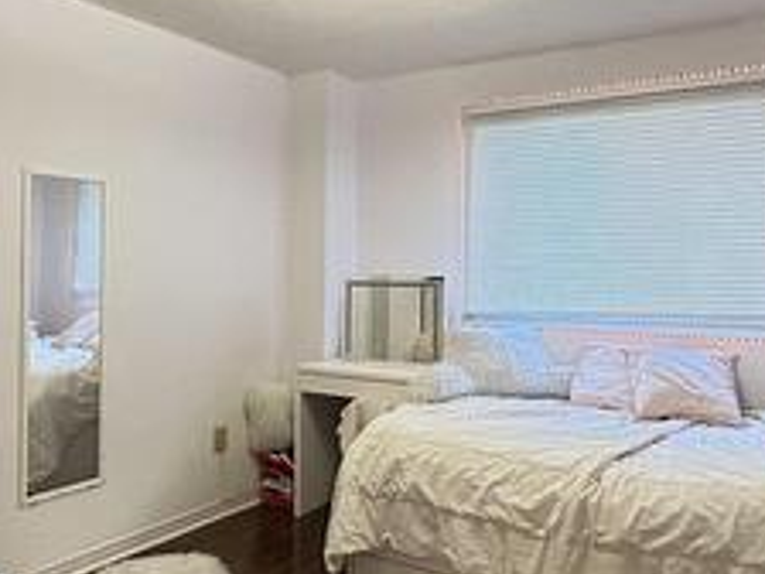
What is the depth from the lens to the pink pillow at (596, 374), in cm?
317.2
